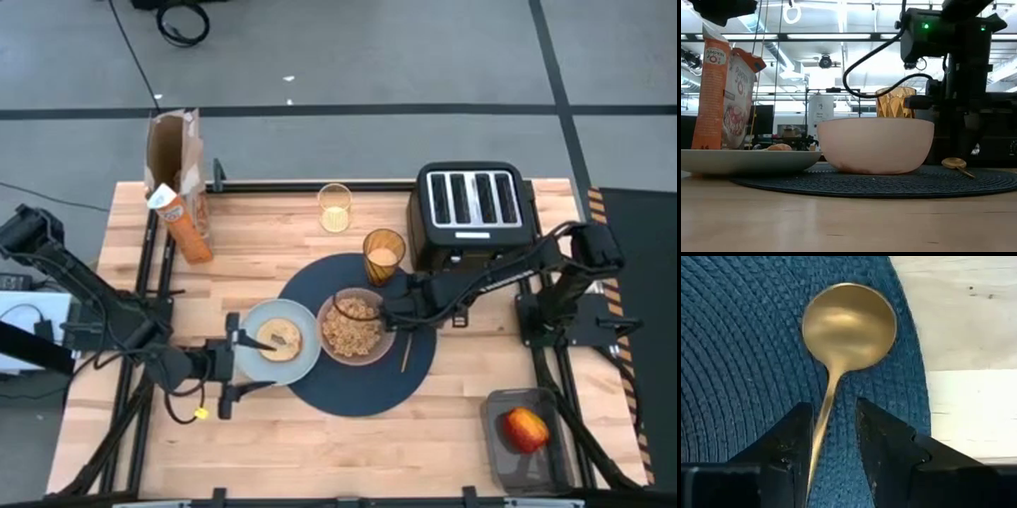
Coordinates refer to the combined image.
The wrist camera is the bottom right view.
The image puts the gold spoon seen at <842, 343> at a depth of 4.8 inches.
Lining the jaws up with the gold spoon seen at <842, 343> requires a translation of 0.1 inches right and 0.8 inches up.
